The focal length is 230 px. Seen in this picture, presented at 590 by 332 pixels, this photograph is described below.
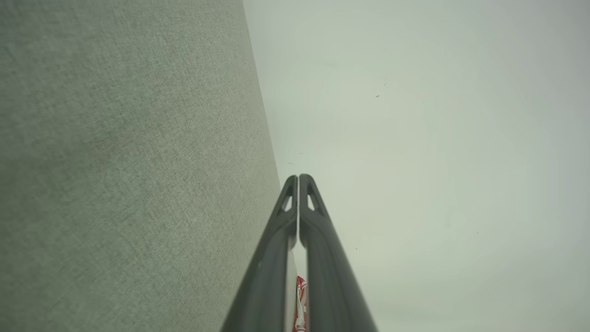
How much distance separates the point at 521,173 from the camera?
416mm

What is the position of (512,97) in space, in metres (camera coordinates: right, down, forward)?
(0.369, -0.132, 0.363)

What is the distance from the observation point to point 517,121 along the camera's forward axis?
37.9 cm

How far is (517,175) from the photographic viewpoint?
16.43 inches

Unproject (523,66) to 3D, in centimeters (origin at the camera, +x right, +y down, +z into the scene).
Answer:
(37.3, -17.8, 34.4)

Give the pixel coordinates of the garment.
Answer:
(301, 300)

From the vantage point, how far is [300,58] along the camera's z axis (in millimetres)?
427

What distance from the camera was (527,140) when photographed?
15.34 inches

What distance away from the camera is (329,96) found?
454 millimetres

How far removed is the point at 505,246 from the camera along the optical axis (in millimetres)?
491

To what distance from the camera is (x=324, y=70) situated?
429 mm
